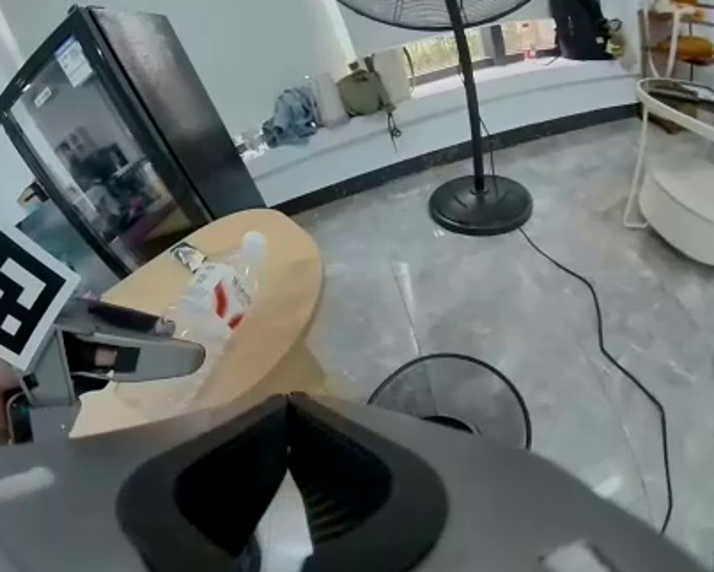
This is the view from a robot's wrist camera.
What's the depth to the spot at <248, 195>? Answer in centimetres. roughly 85.8cm
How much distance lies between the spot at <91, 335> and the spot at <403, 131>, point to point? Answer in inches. roughly 56.0in
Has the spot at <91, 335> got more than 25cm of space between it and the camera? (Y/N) N
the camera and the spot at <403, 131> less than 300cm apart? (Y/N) Y
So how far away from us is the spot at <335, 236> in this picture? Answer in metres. roughly 1.213m
